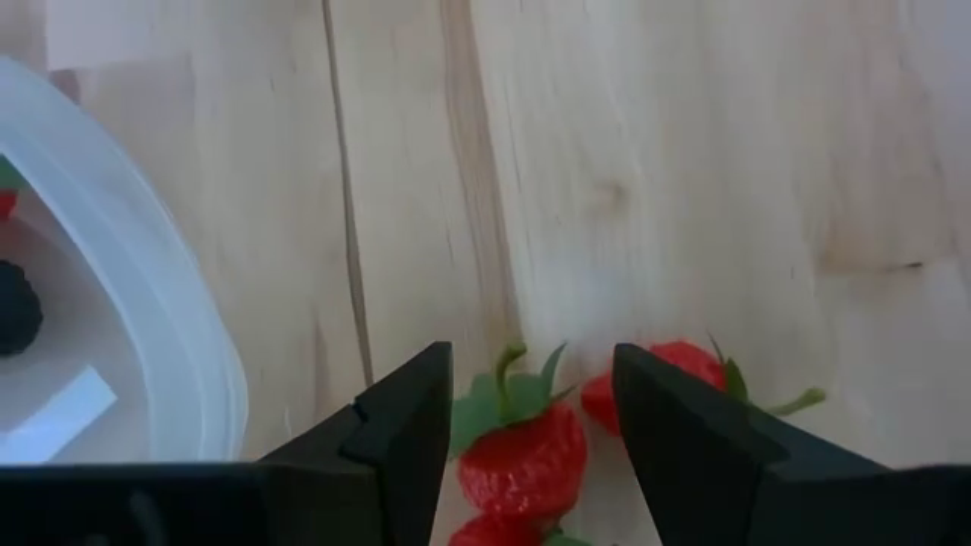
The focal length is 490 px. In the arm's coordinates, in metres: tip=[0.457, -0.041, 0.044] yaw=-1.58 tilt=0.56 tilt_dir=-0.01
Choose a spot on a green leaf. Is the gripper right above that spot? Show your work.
Green leaf: at (548, 373)
Where the gripper would land: (527, 367)
Gap right in the picture ≈ 0.006 m
Gap up in the picture ≈ -0.002 m
Picture right, in the arm's axes = (cos(yaw), sin(yaw)) = (cos(-1.58), sin(-1.58)) = (-0.009, -1.000)
Picture up, in the arm's axes = (-sin(yaw), cos(yaw)) = (1.000, -0.009)
Move = gap right × picture right + gap up × picture up = 0.006 × (-0.009, -1.000) + (-0.002) × (1.000, -0.009) = (-0.002, -0.006) m
Goal = tip + move = (0.457, -0.041) + (-0.002, -0.006) = (0.455, -0.047) m
Length of the move = √((-0.002)² + (-0.006)²) = 0.006 m
Lined up (within 0.02 m)? 0.006 < 0.02, so yes
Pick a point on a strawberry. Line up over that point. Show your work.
Strawberry: at (518, 431)
Where the gripper would land: (527, 367)
Gap right in the picture ≈ -0.004 m
Gap up in the picture ≈ -0.015 m
Picture right, in the arm's axes = (cos(yaw), sin(yaw)) = (cos(-1.58), sin(-1.58)) = (-0.009, -1.000)
Picture up, in the arm's axes = (-sin(yaw), cos(yaw)) = (1.000, -0.009)
Move = gap right × picture right + gap up × picture up = -0.004 × (-0.009, -1.000) + (-0.015) × (1.000, -0.009) = (-0.015, 0.004) m
Goal = tip + move = (0.457, -0.041) + (-0.015, 0.004) = (0.442, -0.037) m
Length of the move = √((-0.015)² + 0.004²) = 0.016 m
Lined up already (within 0.02 m)? 0.016 < 0.02, so yes
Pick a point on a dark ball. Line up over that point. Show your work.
Dark ball: at (21, 317)
Where the gripper would land: (527, 367)
Gap right in the picture ≈ -0.128 m
Gap up in the picture ≈ 0.013 m
Picture right, in the arm's axes = (cos(yaw), sin(yaw)) = (cos(-1.58), sin(-1.58)) = (-0.009, -1.000)
Picture up, in the arm's axes = (-sin(yaw), cos(yaw)) = (1.000, -0.009)
Move = gap right × picture right + gap up × picture up = -0.128 × (-0.009, -1.000) + 0.013 × (1.000, -0.009) = (0.014, 0.128) m
Goal = tip + move = (0.457, -0.041) + (0.014, 0.128) = (0.471, 0.087) m
Length of the move = √(0.014² + 0.128²) = 0.129 m
Lined up already (within 0.02 m)? 0.129 ≥ 0.02, so no
